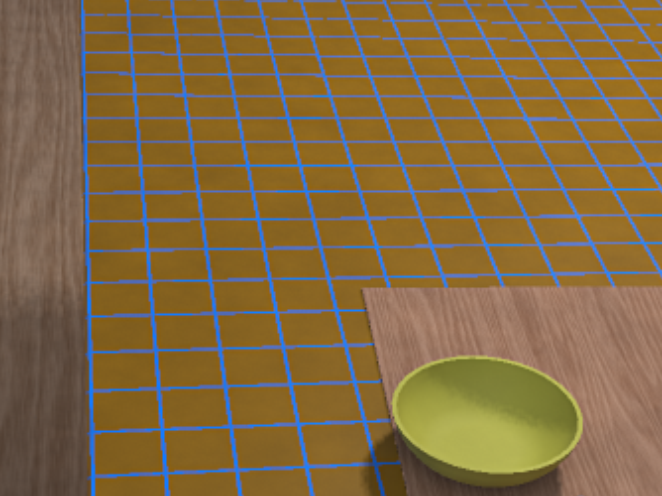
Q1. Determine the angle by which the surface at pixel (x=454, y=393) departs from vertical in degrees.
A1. 44°

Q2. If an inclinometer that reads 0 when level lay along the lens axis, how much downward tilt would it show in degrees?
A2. 31°

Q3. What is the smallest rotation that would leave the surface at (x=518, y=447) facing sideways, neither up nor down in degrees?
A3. 89°

